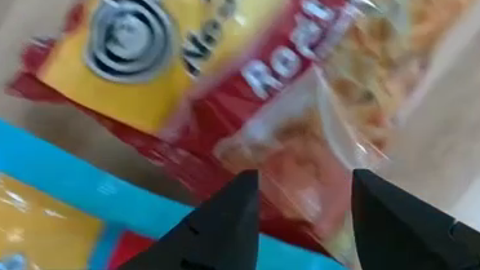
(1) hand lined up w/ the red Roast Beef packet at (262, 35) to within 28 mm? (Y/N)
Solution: N.
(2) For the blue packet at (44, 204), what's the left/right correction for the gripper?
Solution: 6.5 cm left, roughly.
